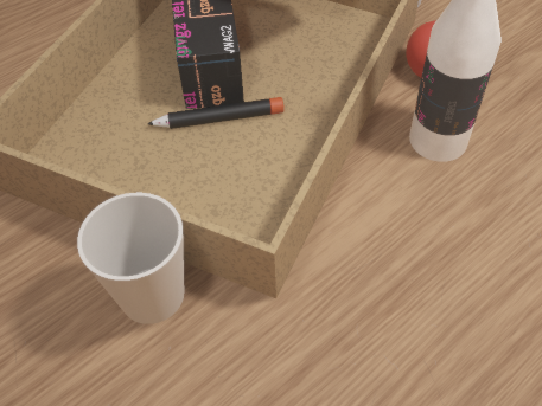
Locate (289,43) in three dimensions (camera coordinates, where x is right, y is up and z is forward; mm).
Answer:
(22, 185, 762)

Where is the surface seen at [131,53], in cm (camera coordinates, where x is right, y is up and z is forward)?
(-15.8, 16.9, 75.7)

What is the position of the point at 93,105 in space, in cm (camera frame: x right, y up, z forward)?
(-18.8, 10.3, 71.1)

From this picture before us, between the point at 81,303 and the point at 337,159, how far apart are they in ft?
0.857

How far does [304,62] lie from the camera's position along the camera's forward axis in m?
0.743

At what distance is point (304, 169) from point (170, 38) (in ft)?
0.811

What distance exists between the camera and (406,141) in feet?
2.216

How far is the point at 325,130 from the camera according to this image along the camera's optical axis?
2.240 ft

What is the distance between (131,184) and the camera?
649mm

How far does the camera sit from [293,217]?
1.755ft

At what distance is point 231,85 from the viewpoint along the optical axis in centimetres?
68.5

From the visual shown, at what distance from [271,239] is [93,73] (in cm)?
28.8

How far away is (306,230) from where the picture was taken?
59.8 centimetres

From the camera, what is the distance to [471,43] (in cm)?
53.8

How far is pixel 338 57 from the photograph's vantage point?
746mm
